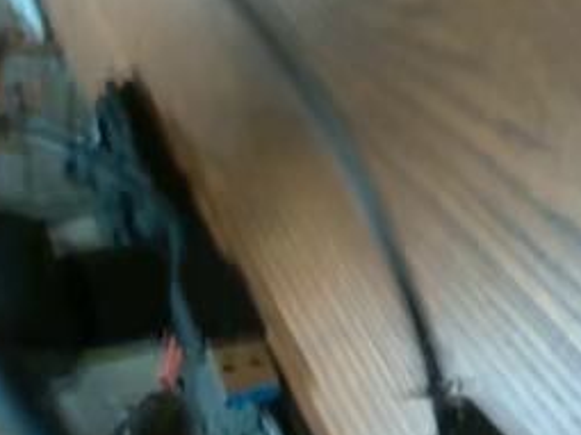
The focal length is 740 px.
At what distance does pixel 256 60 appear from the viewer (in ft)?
1.375

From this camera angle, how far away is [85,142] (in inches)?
20.57

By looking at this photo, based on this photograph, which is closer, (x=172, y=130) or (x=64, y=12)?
(x=172, y=130)

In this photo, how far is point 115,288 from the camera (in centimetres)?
40.0

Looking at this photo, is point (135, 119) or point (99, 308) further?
point (135, 119)

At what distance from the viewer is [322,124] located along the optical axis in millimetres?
383

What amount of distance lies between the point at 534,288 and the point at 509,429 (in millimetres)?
63

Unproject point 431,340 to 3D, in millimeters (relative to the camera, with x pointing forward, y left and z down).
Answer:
(341, -65, 56)

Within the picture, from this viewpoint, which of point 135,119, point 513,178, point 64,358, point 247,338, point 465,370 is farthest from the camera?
point 135,119

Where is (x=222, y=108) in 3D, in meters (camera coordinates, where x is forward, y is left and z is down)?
(0.446, 0.041, -0.067)

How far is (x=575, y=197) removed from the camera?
28.3 centimetres

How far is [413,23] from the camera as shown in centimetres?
33.4

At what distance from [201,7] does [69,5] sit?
0.594 ft

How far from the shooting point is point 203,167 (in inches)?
18.19

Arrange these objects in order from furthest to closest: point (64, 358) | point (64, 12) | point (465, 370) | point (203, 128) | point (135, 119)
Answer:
point (64, 12) > point (135, 119) > point (203, 128) > point (64, 358) > point (465, 370)

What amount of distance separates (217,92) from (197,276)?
114 millimetres

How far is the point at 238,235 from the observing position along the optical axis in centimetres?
44.3

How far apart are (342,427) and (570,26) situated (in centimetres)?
22.8

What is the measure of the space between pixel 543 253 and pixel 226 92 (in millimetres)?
221

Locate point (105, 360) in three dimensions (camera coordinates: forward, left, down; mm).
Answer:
(423, 102, 79)

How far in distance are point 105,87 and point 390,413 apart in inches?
12.45

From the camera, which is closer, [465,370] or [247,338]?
[465,370]

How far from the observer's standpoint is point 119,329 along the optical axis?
15.78 inches
